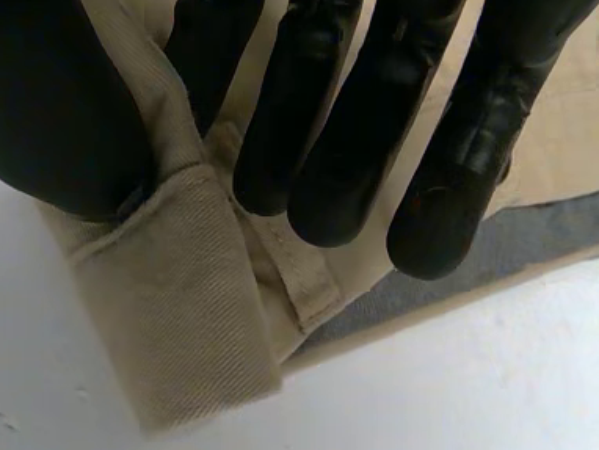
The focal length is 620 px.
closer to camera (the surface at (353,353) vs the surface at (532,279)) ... The surface at (353,353)
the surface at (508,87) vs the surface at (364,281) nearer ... The surface at (508,87)
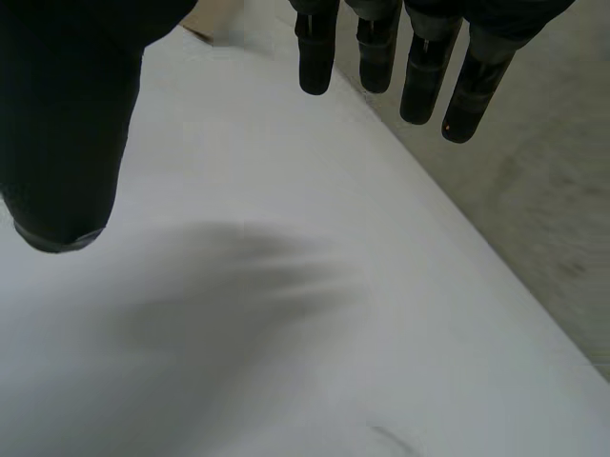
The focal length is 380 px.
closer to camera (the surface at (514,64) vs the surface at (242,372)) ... The surface at (242,372)
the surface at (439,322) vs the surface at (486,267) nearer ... The surface at (439,322)
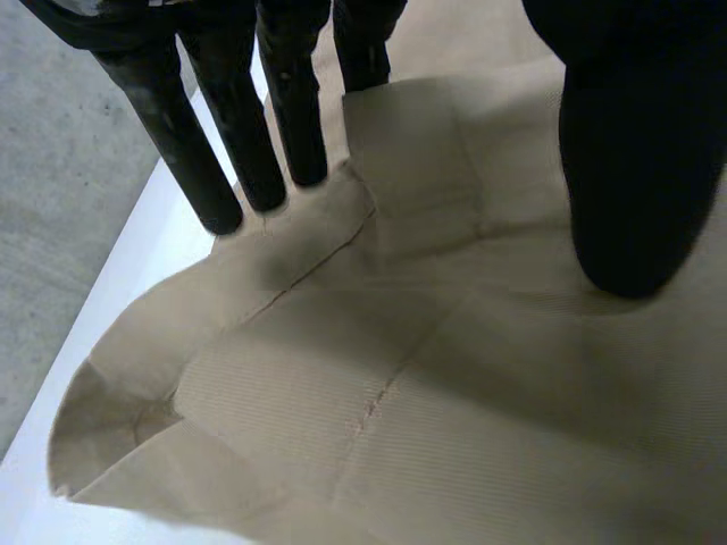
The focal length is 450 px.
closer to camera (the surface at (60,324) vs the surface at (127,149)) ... The surface at (60,324)
